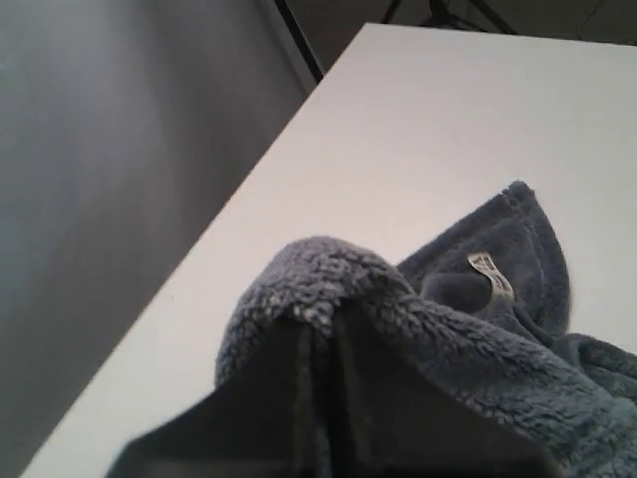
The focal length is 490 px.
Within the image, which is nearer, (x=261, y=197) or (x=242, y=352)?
(x=242, y=352)

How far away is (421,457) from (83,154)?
3.002 ft

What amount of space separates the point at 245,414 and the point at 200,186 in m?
1.022

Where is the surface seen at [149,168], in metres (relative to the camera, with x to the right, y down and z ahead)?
(-0.324, -0.094, 0.956)

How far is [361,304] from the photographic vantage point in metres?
0.116

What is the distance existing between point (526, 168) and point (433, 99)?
0.487ft

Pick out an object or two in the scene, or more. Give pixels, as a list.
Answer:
- grey-blue towel [468,340]

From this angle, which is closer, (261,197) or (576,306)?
(576,306)

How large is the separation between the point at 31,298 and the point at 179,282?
0.445 metres

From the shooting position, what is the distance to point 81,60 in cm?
81.1

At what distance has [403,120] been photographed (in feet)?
1.843

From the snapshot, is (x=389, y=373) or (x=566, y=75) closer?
(x=389, y=373)

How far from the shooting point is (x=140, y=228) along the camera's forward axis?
38.41 inches

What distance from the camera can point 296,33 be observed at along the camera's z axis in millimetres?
1079

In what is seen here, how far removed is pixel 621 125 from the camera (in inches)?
17.46

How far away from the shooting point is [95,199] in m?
0.893

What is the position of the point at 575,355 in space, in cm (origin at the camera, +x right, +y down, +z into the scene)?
(17.0, 9.0, 32.4)

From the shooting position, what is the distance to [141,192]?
957 mm
